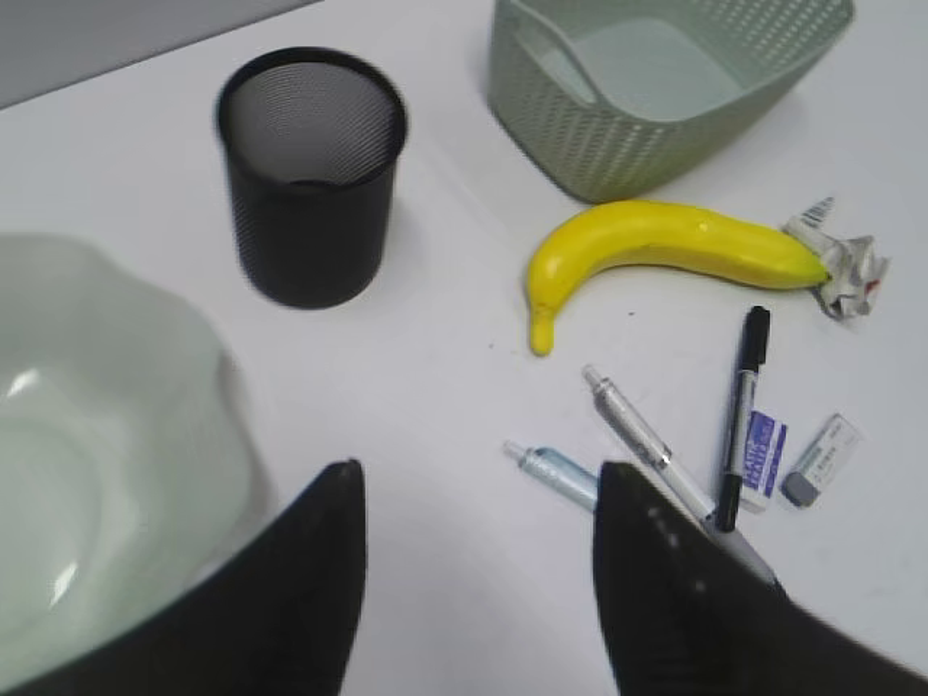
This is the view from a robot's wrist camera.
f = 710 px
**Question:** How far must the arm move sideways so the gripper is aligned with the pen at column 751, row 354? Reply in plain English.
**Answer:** I'd say 16 centimeters to the right.

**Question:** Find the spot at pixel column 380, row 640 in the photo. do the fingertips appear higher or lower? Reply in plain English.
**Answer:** The fingertips are higher in the photo.

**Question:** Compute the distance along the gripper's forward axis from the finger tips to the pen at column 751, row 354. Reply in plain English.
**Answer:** Something like 27 centimeters.

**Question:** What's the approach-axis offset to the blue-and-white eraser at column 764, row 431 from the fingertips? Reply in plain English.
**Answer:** 24 centimeters or so.

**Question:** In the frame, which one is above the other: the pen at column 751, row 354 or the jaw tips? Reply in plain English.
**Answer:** The pen at column 751, row 354 appears above the jaw tips in the frame.

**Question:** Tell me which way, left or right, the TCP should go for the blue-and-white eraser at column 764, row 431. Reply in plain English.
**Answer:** That's right.

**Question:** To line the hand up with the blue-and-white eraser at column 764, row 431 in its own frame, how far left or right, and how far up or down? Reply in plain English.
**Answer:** It's 15 centimeters to the right and 11 centimeters down in the gripper's frame.

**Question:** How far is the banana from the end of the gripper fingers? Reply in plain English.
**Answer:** Close to 31 centimeters.

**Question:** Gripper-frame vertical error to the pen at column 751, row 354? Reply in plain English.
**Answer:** The up/down move of the end effector in its own frame that lines it up with the pen at column 751, row 354 is 8 centimeters down.

